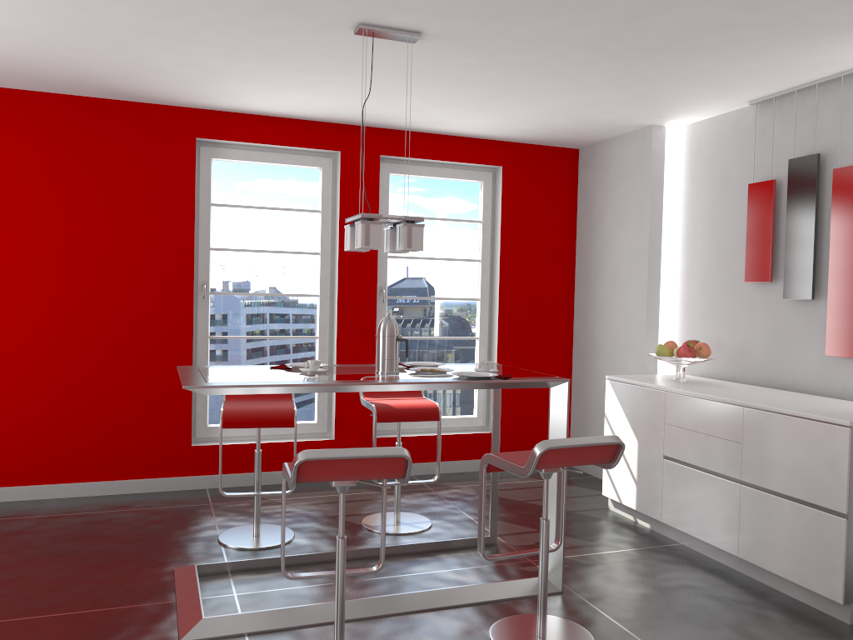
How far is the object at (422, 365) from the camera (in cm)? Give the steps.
Opposite edges: (402, 363), (442, 364)
True span ≈ 20.8 cm
Span in pixels = √((442 − 402)² + (364 − 363)²) = 40 px
Focal length ≈ 740 px
Distance from the camera = focal length × true span ÷ span in pixels = 740 × 20.8 ÷ 40 = 384.8 cm
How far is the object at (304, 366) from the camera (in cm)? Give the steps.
Opposite edges: (286, 366), (328, 367)
True span ≈ 20.7 cm
Span in pixels = √((328 − 286)² + (367 − 366)²) = 42 px
Distance from the camera = focal length × true span ÷ span in pixels = 740 × 20.7 ÷ 42 = 364.7 cm
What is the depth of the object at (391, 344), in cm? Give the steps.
Opposite edges: (388, 313), (387, 376)
True span ≈ 29.8 cm
Span in pixels = √((388 − 387)² + (376 − 313)²) = 63 px
Distance from the camera = focal length × true span ÷ span in pixels = 740 × 29.8 ÷ 63 = 350.0 cm
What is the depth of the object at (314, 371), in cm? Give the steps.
Opposite edges: (300, 371), (328, 371)
True span ≈ 13.1 cm
Span in pixels = 328 − 300 = 28 px
Distance from the camera = focal length × true span ÷ span in pixels = 740 × 13.1 ÷ 28 = 346.2 cm
